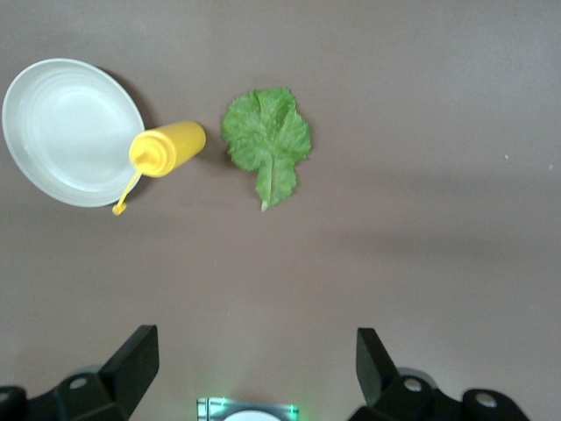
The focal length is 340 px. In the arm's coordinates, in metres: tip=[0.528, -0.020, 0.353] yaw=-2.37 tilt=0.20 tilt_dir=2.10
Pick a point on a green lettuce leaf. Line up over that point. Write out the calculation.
Green lettuce leaf: at (266, 135)
Going straight down, the gripper lands at: (283, 181)
Offset right in the picture ≈ -0.024 m
Offset up in the picture ≈ 0.065 m
Picture right, in the arm's axes = (cos(yaw), sin(yaw)) = (cos(-2.37), sin(-2.37)) = (-0.717, -0.697)
Picture up, in the arm's axes = (-sin(yaw), cos(yaw)) = (0.697, -0.717)
Move = offset right × picture right + offset up × picture up = -0.024 × (-0.717, -0.697) + 0.065 × (0.697, -0.717) = (0.063, -0.030) m
Goal = tip + move = (0.528, -0.020) + (0.063, -0.030) = (0.591, -0.050) m
Distance to move = √(0.063² + (-0.030)²) = 0.070 m
Already lined up (within 0.02 m)? 0.070 ≥ 0.02, so no
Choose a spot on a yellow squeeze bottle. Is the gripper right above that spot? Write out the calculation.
Yellow squeeze bottle: at (159, 149)
Going straight down, the gripper lands at: (283, 181)
Offset right in the picture ≈ -0.118 m
Offset up in the picture ≈ 0.063 m
Picture right, in the arm's axes = (cos(yaw), sin(yaw)) = (cos(-2.37), sin(-2.37)) = (-0.717, -0.697)
Picture up, in the arm's axes = (-sin(yaw), cos(yaw)) = (0.697, -0.717)
Move = offset right × picture right + offset up × picture up = -0.118 × (-0.717, -0.697) + 0.063 × (0.697, -0.717) = (0.129, 0.037) m
Goal = tip + move = (0.528, -0.020) + (0.129, 0.037) = (0.657, 0.017) m
Distance to move = √(0.129² + 0.037²) = 0.134 m
Lined up (within 0.02 m)? 0.134 ≥ 0.02, so no
